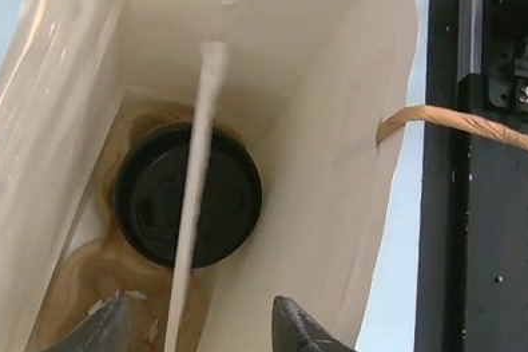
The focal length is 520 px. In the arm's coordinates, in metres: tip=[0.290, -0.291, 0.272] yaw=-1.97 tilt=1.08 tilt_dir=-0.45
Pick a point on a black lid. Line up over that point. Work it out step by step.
Black lid: at (151, 178)
Spot straight below the gripper: (175, 336)
Error right in the image ≈ -0.017 m
Error up in the image ≈ 0.086 m
Image right, in the arm's axes = (cos(yaw), sin(yaw)) = (cos(-1.97), sin(-1.97)) = (-0.389, -0.921)
Image up, in the arm's axes = (-sin(yaw), cos(yaw)) = (0.921, -0.389)
Move = error right × image right + error up × image up = -0.017 × (-0.389, -0.921) + 0.086 × (0.921, -0.389) = (0.086, -0.018) m
Target = tip + move = (0.290, -0.291) + (0.086, -0.018) = (0.376, -0.309) m
Distance to move = √(0.086² + (-0.018)²) = 0.088 m
Lined up before the move (within 0.02 m)? 0.088 ≥ 0.02, so no
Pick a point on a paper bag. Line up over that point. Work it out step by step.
Paper bag: at (312, 12)
Spot straight below the gripper: (175, 336)
Error right in the image ≈ 0.052 m
Error up in the image ≈ 0.131 m
Image right, in the arm's axes = (cos(yaw), sin(yaw)) = (cos(-1.97), sin(-1.97)) = (-0.389, -0.921)
Image up, in the arm's axes = (-sin(yaw), cos(yaw)) = (0.921, -0.389)
Move = error right × image right + error up × image up = 0.052 × (-0.389, -0.921) + 0.131 × (0.921, -0.389) = (0.100, -0.099) m
Target = tip + move = (0.290, -0.291) + (0.100, -0.099) = (0.390, -0.390) m
Distance to move = √(0.100² + (-0.099)²) = 0.141 m
Lined up before the move (within 0.02 m)? 0.141 ≥ 0.02, so no
